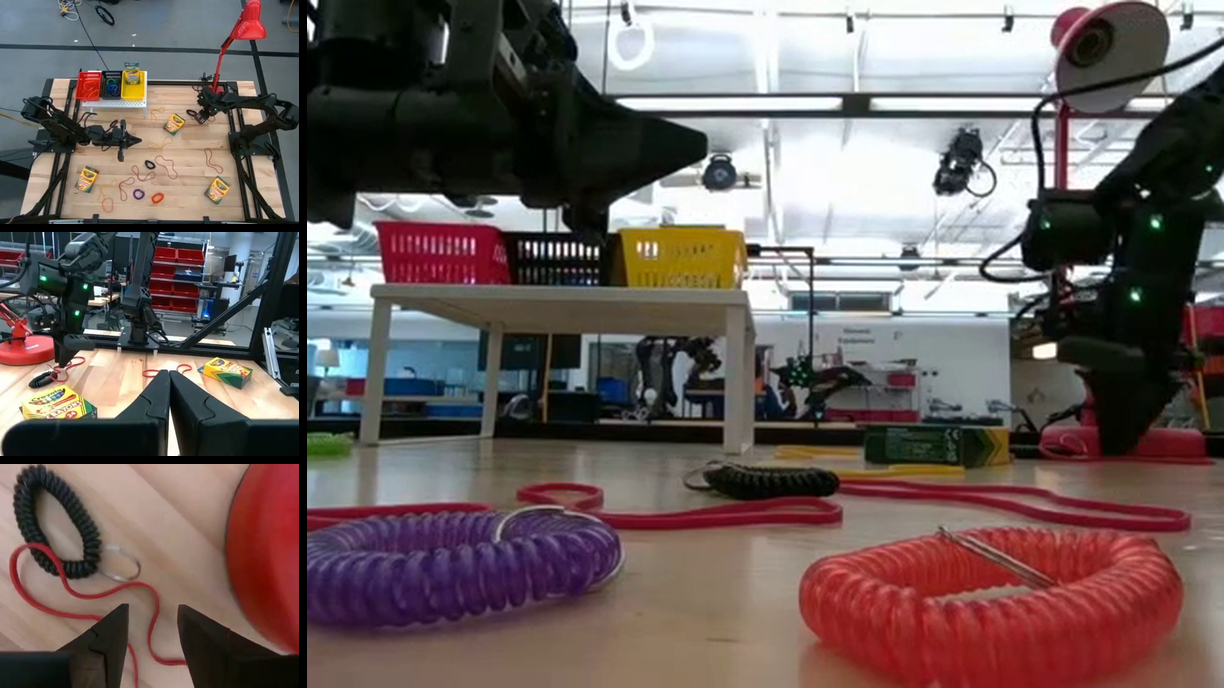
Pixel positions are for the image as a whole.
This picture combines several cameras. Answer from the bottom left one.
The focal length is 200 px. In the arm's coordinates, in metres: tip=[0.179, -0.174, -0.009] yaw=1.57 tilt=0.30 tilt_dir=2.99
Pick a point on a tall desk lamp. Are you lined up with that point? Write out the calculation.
Tall desk lamp: pixel (289, 551)
Going straight down, the gripper lands at: (156, 610)
Gap right in the image ≈ 0.056 m
Gap up in the image ≈ 0.031 m
Image right, in the arm's axes = (cos(yaw), sin(yaw)) = (cos(1.57), sin(1.57)) = (0.001, 1.000)
Image up, in the arm's axes = (-sin(yaw), cos(yaw)) = (-1.000, 0.001)
Move = gap right * image right + gap up * image up = 0.056 * (0.001, 1.000) + 0.031 * (-1.000, 0.001) = (-0.031, 0.056) m
New position = tip + move = (0.179, -0.174) + (-0.031, 0.056) = (0.148, -0.118) m
Length of the move = sqrt((-0.031)^2 + 0.056^2) = 0.064 m
Lined up (within 0.02 m)? 0.064 >= 0.02, so no
